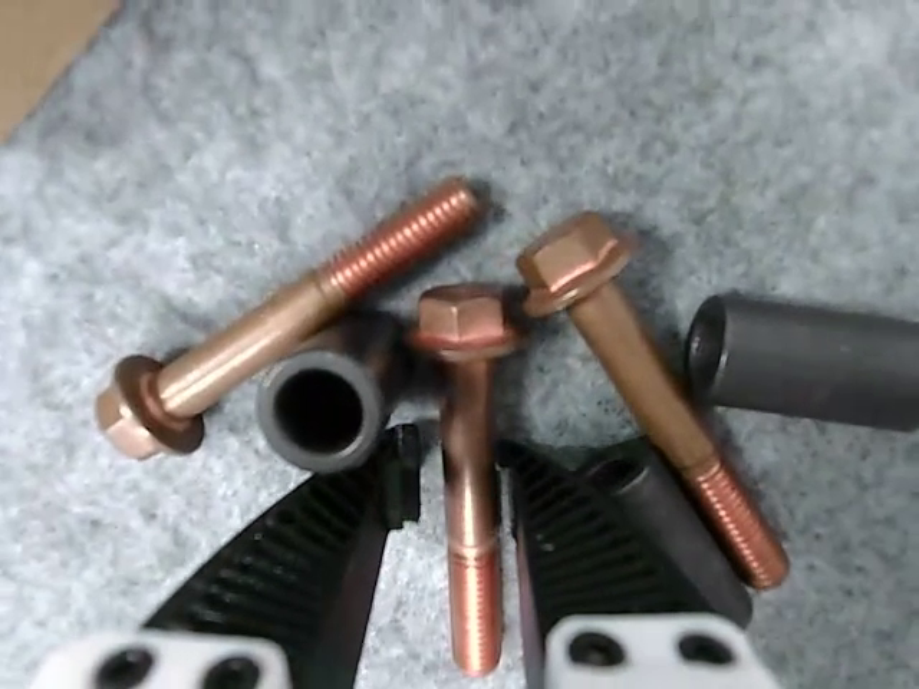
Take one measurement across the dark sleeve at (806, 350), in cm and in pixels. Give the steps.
Actual span ≈ 1.8 cm
Endpoints: (798, 417), (812, 305)
Apparent span = √((812 − 798)² + (417 − 305)²) = 113 px
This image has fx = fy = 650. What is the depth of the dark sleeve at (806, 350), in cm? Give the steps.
Depth = focal length × actual span ÷ apparent span = 650 × 1.8 ÷ 113 = 10.4 cm
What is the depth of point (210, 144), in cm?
11.4
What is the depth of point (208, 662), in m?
0.071
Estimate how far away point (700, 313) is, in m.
0.113
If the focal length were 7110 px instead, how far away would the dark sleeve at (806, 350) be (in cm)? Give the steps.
Depth = focal length × actual span ÷ apparent span = 7110 × 1.8 ÷ 113 = 113.3 cm
